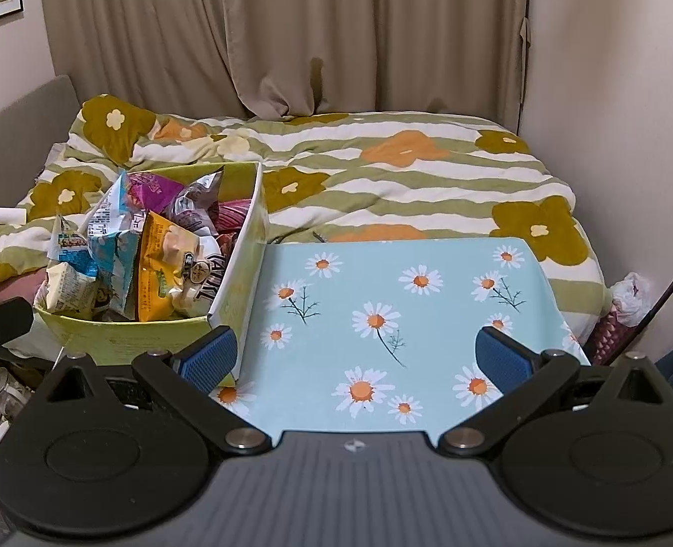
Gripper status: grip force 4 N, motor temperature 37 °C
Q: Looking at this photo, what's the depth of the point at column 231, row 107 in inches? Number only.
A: 59.3
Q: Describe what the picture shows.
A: A black gripper with blue pads points towards a light blue surface with white daisies, next to an open green box of wrapped snacks, with a flower-patterned bed and closed brown curtains behind.
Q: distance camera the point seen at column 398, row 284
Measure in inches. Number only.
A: 20.1
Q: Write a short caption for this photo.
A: A box of packaged snacks beside a daisy-patterned surface, with a bed behind.
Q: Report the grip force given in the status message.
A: 4 N
